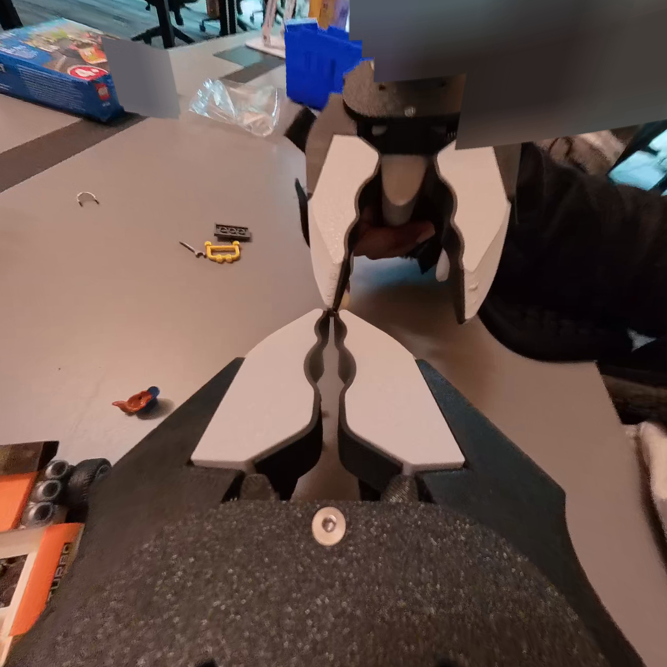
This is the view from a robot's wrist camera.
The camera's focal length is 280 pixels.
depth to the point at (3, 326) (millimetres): 177
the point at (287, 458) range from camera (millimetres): 67
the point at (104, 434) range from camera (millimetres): 154
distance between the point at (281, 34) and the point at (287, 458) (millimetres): 1260
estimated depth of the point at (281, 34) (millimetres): 870
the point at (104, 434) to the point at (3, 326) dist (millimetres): 104
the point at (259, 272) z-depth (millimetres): 252
